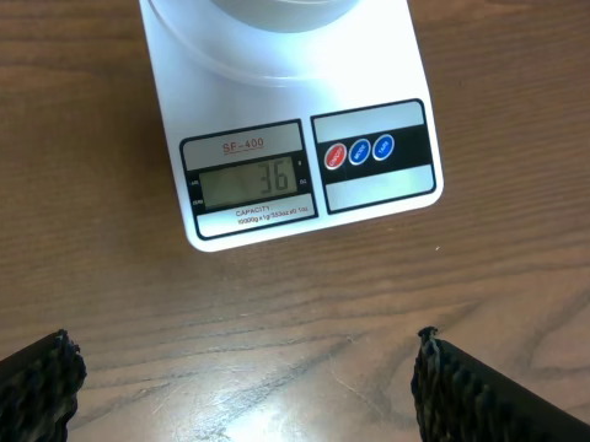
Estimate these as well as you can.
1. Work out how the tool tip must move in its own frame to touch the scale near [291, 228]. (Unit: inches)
Right by 0.9 in; down by 1.1 in; forward by 4.9 in
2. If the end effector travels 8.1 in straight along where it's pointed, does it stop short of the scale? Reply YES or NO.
NO
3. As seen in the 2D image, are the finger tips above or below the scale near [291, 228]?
Below
